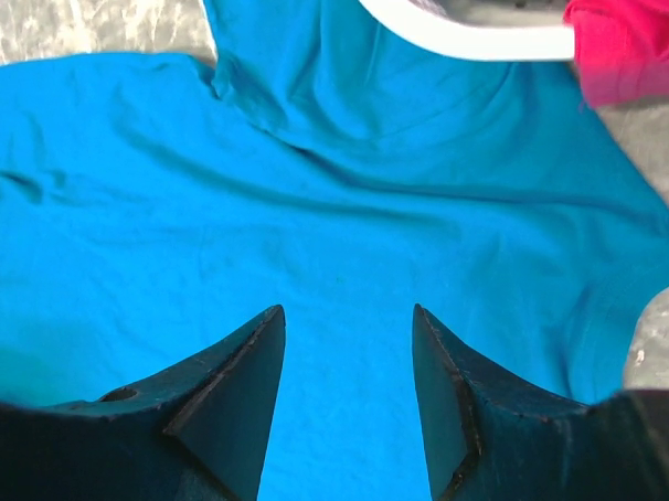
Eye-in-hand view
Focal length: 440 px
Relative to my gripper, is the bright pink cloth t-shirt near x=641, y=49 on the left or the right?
Right for the bright pink cloth t-shirt.

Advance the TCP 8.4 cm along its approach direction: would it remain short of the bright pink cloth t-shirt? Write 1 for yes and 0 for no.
0

